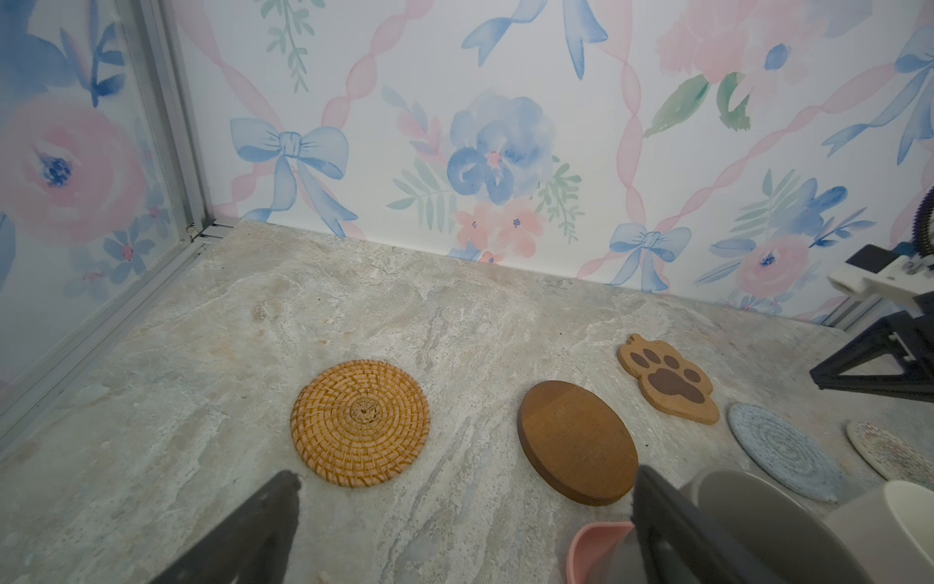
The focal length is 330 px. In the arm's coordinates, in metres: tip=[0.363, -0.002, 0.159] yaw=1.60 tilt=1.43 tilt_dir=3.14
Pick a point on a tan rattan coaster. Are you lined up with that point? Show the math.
Tan rattan coaster: at (361, 422)
Where the gripper would land if lowered straight down: below the image
Error right in the image ≈ -0.046 m
Error up in the image ≈ 0.114 m
Image right, in the arm's axes = (cos(yaw), sin(yaw)) = (cos(1.60), sin(1.60)) = (-0.029, 1.000)
Image up, in the arm's axes = (-sin(yaw), cos(yaw)) = (-1.000, -0.029)
Move = error right × image right + error up × image up = -0.046 × (-0.029, 1.000) + 0.114 × (-1.000, -0.029) = (-0.113, -0.049) m
Target = tip + move = (0.363, -0.002) + (-0.113, -0.049) = (0.250, -0.051) m
Length of the move = √((-0.113)² + (-0.049)²) = 0.123 m
Lined up (within 0.02 m)? 0.123 ≥ 0.02, so no
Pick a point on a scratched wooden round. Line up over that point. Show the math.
Scratched wooden round: at (575, 439)
Where the gripper would land if lowered straight down: below the image
Error right in the image ≈ 0.139 m
Error up in the image ≈ 0.122 m
Image right, in the arm's axes = (cos(yaw), sin(yaw)) = (cos(1.60), sin(1.60)) = (-0.029, 1.000)
Image up, in the arm's axes = (-sin(yaw), cos(yaw)) = (-1.000, -0.029)
Move = error right × image right + error up × image up = 0.139 × (-0.029, 1.000) + 0.122 × (-1.000, -0.029) = (-0.126, 0.135) m
Target = tip + move = (0.363, -0.002) + (-0.126, 0.135) = (0.237, 0.133) m
Length of the move = √((-0.126)² + 0.135²) = 0.185 m
Lined up to begin with (within 0.02 m)? 0.185 ≥ 0.02, so no
